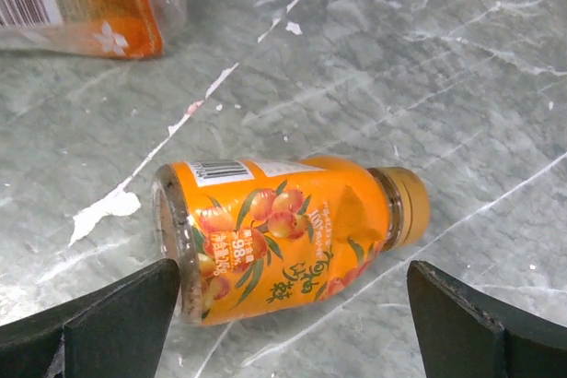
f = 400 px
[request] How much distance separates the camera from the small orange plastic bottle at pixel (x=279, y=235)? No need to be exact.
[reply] Approx. 14 cm
